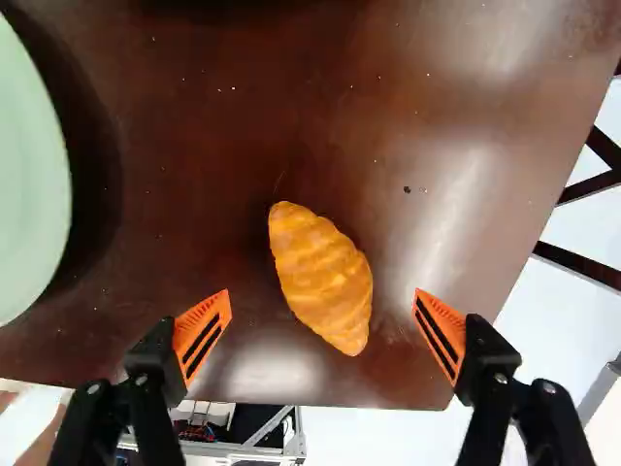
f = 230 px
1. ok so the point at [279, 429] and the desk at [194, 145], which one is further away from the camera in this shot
point at [279, 429]
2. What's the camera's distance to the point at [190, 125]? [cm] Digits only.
15.4
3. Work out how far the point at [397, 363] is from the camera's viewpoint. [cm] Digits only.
24.7
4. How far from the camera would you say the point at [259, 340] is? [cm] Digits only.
21.1
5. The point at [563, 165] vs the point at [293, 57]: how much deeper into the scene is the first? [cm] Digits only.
5.3
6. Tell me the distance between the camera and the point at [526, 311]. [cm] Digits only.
125.5
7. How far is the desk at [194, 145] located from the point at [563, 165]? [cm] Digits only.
31.2
